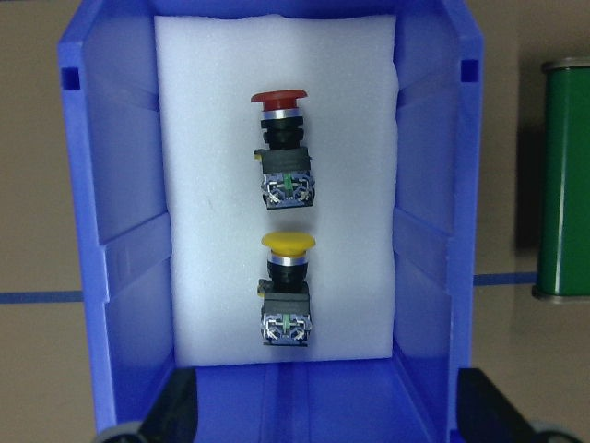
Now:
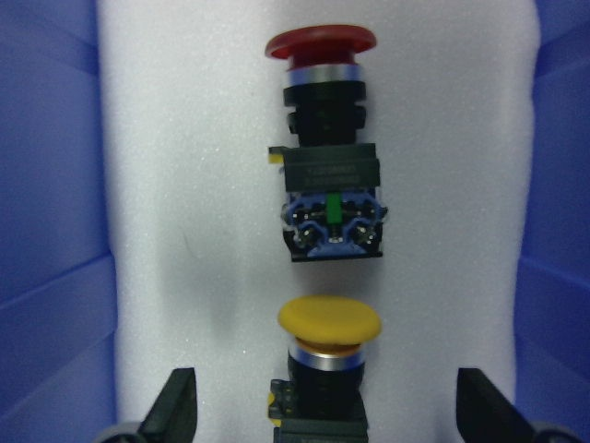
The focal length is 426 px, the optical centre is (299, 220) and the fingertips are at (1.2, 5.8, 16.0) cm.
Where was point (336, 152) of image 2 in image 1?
[287, 153]
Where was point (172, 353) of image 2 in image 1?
[203, 267]
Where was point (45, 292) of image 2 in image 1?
[133, 232]
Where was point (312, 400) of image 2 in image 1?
[280, 283]
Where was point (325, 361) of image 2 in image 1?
[285, 260]
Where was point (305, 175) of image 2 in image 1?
[272, 165]
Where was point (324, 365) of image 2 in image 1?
[284, 262]
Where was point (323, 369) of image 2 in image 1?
[284, 265]
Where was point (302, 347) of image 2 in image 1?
[274, 255]
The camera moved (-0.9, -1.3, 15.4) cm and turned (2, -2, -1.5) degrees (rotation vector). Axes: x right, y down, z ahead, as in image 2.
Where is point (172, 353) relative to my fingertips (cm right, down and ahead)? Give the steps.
Match in image 1: (203, 267)
Lens distortion: small
With the camera's turn undone = (203, 267) rotated by (-2, 2, 1.5) degrees = (217, 279)
Shift in y = 279 - 353 = -74 px
Pixels from centre = 279 - 220 = 59 px
Depth = (focal length * move down - pixels from centre * move ahead) / shift = (426 * (-1.3) - 59 * 15.4) / (-74) = (-553.8 - 908.6) / (-74) = -1462.4 / (-74) = 19.8 cm
Right of the camera = (x - centre x) * depth / focal length = (172 - 299) * 19.8 / 426 = -5.9 cm
Down from the camera = (y - centre y) * depth / focal length = (353 - 220) * 19.8 / 426 = 6.2 cm
Offset = (right, down, depth) - fingertips = (-5.9, 6.2, 19.8) - (1.2, 5.8, 16.0) = (-7.1, 0.4, 3.8) cm
Is that point where the fingertips would close? no
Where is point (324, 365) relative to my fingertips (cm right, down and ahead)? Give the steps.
Match in image 1: (284, 262)
Lens distortion: small
With the camera's turn undone = (284, 262) rotated by (-2, 2, 1.5) degrees = (298, 277)
Shift in y = 277 - 365 = -88 px
Pixels from centre = 277 - 220 = 57 px
Depth = (focal length * move down - pixels from centre * move ahead) / shift = (426 * (-1.3) - 57 * 15.4) / (-88) = (-553.8 - 877.8) / (-88) = -1431.6 / (-88) = 16.3 cm
Right of the camera = (x - centre x) * depth / focal length = (324 - 299) * 16.3 / 426 = 1.0 cm
Down from the camera = (y - centre y) * depth / focal length = (365 - 220) * 16.3 / 426 = 5.5 cm
Offset = (right, down, depth) - fingertips = (1.0, 5.5, 16.3) - (1.2, 5.8, 16.0) = (-0.2, -0.3, 0.3) cm
Is that point where the fingertips would close? yes
